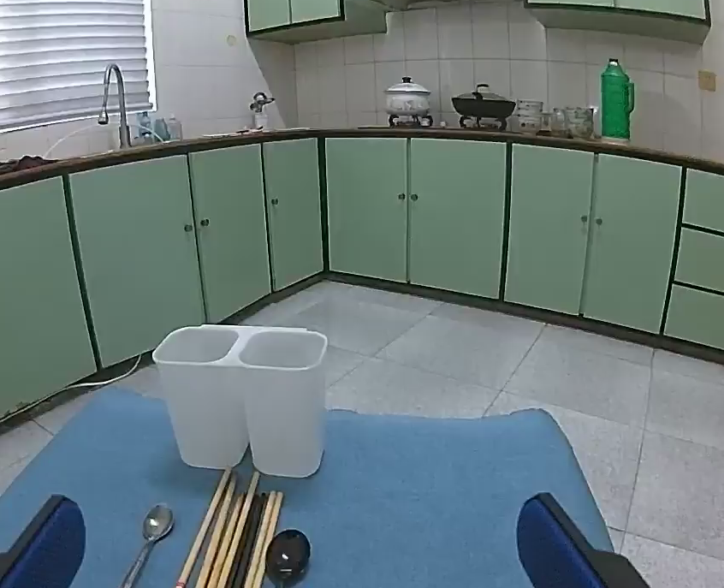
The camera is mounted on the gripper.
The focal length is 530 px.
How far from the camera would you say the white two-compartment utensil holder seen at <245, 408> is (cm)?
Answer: 45.6cm
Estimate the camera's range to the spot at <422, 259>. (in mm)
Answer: 2492mm
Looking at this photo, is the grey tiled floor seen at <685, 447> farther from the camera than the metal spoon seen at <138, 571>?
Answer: Yes
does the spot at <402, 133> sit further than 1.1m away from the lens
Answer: Yes
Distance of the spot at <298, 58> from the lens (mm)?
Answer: 3093mm
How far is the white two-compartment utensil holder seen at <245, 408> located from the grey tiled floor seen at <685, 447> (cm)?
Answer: 144.3cm
